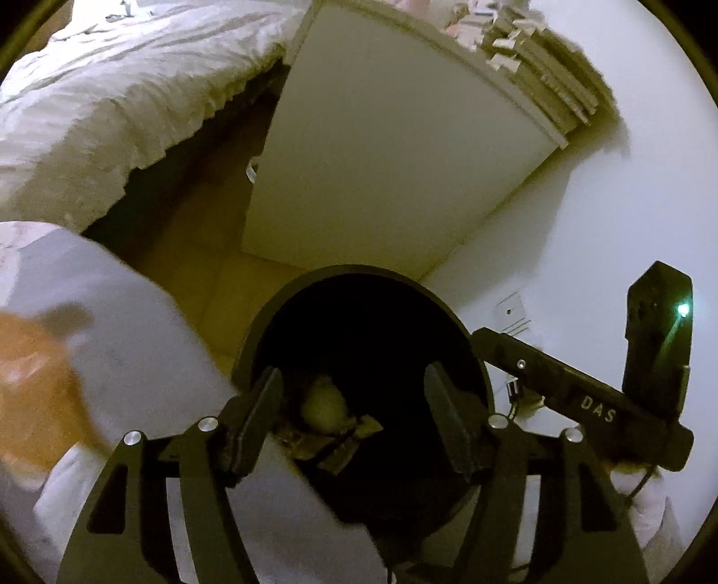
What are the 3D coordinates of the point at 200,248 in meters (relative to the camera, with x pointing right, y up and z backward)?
(-0.452, 0.152, -0.721)

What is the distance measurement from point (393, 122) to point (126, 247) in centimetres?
61.4

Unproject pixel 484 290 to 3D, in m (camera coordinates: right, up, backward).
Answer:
(0.325, 0.024, -0.633)

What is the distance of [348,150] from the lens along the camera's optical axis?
0.507m

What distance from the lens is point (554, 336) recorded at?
1.398 feet

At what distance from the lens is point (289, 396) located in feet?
1.336

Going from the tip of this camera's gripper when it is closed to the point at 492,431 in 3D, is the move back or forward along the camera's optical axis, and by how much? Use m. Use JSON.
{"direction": "back", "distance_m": 0.063}

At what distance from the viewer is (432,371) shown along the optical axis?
0.107 meters

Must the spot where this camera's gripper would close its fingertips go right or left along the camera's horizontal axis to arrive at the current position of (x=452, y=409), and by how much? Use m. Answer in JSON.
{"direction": "right", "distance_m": 0.033}

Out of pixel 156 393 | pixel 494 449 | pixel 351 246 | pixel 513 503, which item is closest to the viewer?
pixel 513 503

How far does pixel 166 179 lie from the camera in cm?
52.4

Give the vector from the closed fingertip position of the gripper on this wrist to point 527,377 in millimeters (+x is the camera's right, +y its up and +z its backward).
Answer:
(102, -10, -4)

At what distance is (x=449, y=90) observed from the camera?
14.55 inches

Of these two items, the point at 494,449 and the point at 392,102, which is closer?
the point at 494,449

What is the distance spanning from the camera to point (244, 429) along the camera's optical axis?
75 mm

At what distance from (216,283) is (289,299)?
569 millimetres

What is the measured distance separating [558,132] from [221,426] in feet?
2.255

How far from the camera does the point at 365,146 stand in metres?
0.497

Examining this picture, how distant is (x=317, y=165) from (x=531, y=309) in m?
0.547

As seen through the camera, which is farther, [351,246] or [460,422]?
[351,246]

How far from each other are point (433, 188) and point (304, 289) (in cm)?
46.8

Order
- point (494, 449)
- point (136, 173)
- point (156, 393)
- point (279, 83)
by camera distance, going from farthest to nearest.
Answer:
point (279, 83)
point (136, 173)
point (156, 393)
point (494, 449)

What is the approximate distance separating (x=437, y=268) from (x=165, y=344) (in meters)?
0.809

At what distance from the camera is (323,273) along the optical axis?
0.262 meters

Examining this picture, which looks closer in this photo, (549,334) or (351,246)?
(549,334)

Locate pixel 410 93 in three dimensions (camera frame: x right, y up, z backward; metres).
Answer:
(0.102, 0.371, -0.387)

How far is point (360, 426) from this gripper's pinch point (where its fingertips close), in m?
0.353
